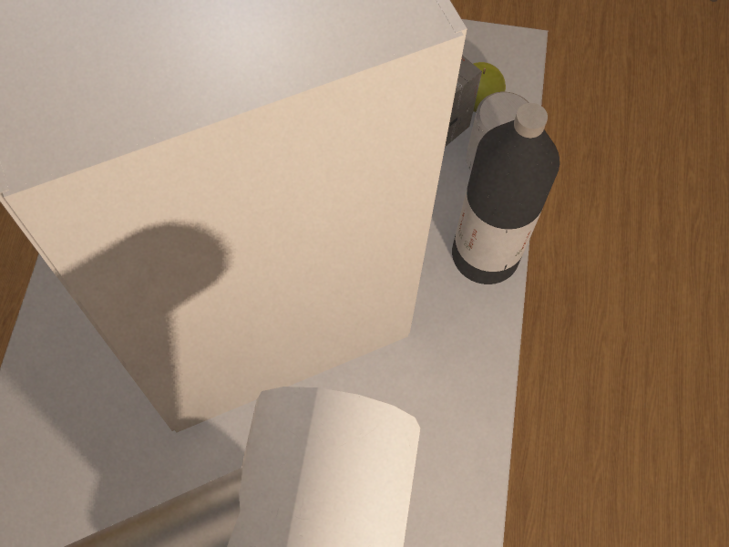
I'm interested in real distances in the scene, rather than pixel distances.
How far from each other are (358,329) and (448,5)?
18.83 inches

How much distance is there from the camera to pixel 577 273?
2.12 meters

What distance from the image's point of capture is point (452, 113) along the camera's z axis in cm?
113.2

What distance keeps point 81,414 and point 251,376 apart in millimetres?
227

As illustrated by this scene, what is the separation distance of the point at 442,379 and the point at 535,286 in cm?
108.8

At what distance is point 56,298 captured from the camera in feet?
3.62

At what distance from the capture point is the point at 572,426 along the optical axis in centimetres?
197.2

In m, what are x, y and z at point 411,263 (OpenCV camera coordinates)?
(0.047, -0.010, 0.880)

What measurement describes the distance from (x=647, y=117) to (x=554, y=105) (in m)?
0.24

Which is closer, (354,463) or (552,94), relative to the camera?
(354,463)

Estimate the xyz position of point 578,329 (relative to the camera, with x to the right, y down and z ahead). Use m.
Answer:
(0.498, 0.131, 2.065)

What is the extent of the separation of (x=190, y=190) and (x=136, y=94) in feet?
0.25

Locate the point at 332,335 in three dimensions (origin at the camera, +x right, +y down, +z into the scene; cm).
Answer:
(-3.5, 6.7, 96.8)

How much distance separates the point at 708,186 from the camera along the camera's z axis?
222.7 centimetres

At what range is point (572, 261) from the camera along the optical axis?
7.009 feet

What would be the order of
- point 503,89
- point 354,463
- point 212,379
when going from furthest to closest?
1. point 503,89
2. point 212,379
3. point 354,463

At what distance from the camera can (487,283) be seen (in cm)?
112.0

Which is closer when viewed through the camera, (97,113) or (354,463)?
(354,463)

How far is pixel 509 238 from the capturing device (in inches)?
39.42

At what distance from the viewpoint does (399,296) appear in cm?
95.2

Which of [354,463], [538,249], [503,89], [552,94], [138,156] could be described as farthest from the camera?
[552,94]

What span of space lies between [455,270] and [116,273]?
564 millimetres

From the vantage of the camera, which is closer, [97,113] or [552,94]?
[97,113]
